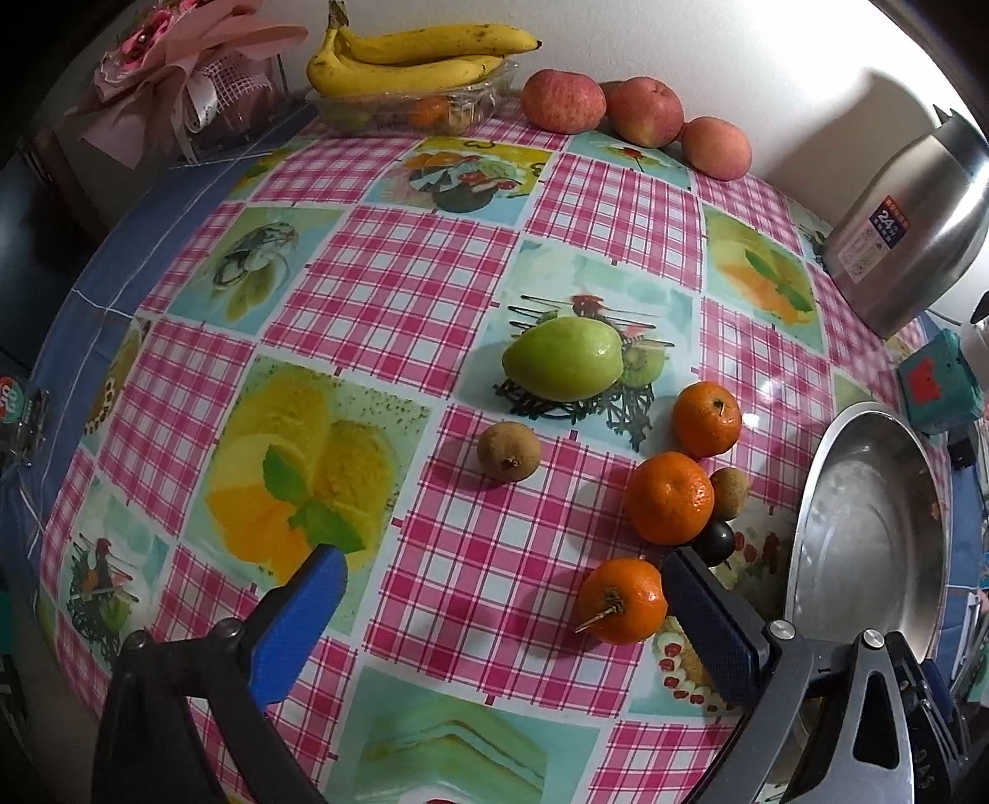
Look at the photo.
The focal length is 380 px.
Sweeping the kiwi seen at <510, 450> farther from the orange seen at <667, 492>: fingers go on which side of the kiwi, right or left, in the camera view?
right

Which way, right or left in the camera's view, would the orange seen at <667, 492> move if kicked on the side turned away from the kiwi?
left

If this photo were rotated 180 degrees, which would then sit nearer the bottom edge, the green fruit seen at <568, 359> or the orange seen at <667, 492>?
the green fruit

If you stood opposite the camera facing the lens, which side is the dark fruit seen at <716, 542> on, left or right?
left

